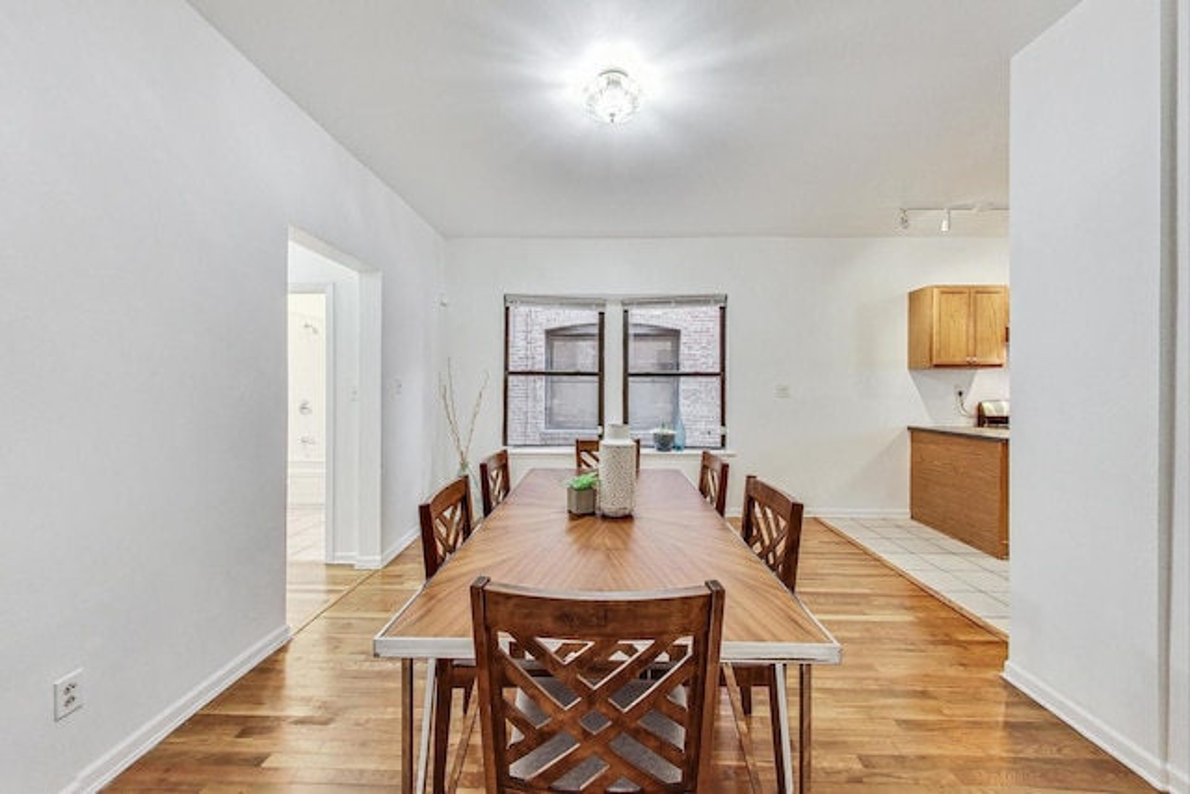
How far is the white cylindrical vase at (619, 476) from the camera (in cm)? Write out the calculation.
Edge pixels: (619, 423), (616, 518)
True size: about 34.2 cm
Apparent size = sqrt((619 - 616)^2 + (518 - 423)^2) = 95 px
Focal length: about 560 px
Depth = focal length * true size / apparent size = 560 * 34.2 / 95 = 201.6 cm
